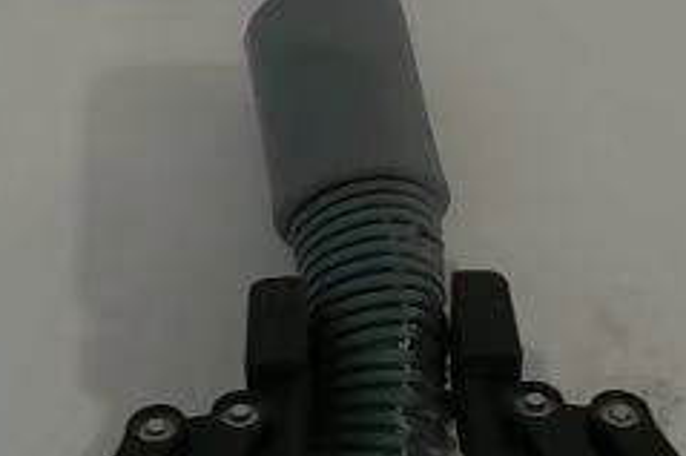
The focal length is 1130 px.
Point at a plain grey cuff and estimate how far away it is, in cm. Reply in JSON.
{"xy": [334, 90], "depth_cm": 17.7}
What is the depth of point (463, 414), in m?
0.158
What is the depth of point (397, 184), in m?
0.173
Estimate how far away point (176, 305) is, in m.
0.181
